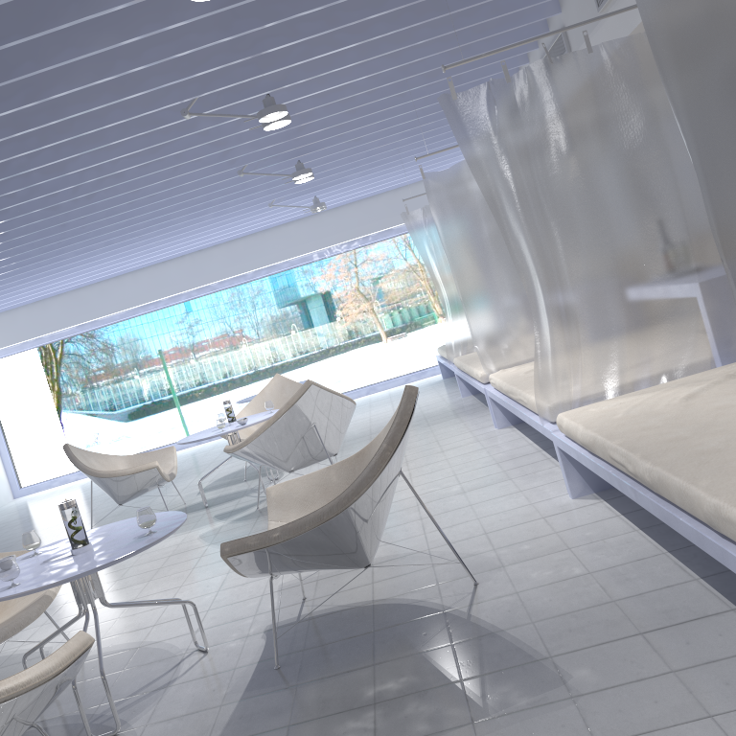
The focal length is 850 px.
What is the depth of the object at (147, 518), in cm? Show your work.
Edge pixels: (149, 506), (149, 533)
Actual span ≈ 9.3 cm
Apparent span = 533 − 506 = 27 px
Distance = focal length × actual span ÷ apparent span = 850 × 9.3 ÷ 27 = 292.8 cm
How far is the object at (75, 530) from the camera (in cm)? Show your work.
Edge pixels: (63, 501), (78, 553)
Actual span ≈ 19.0 cm
Apparent span = √((78 − 63)² + (553 − 501)²) = 54 px
Distance = focal length × actual span ÷ apparent span = 850 × 19.0 ÷ 54 = 299.1 cm
